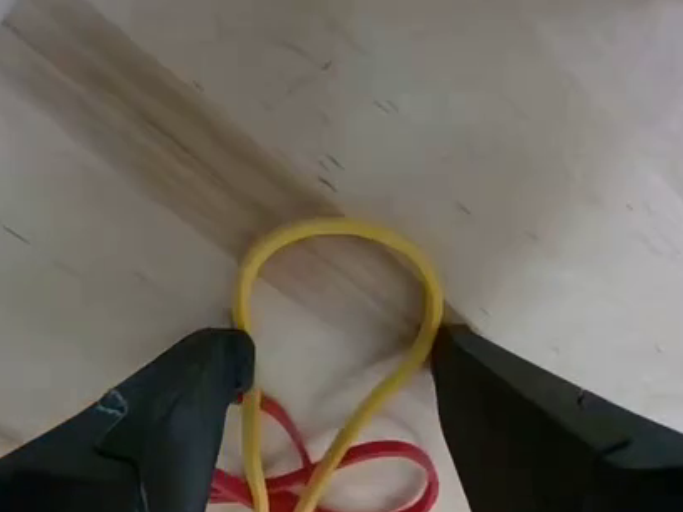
From the viewpoint of this photo, the surface at (154, 236) is 3.8 inches away.
The surface at (256, 389) is at a depth of 4.2 inches.
As far as I can tell, the surface at (399, 40) is 3.6 inches from the camera.
Measured from the camera, the surface at (581, 183) is 4.1 inches away.
As far as I can tell, the surface at (303, 367) is 4.3 inches from the camera.
The direct distance between the surface at (112, 238) and the surface at (581, 183) works out to 3.4 inches.
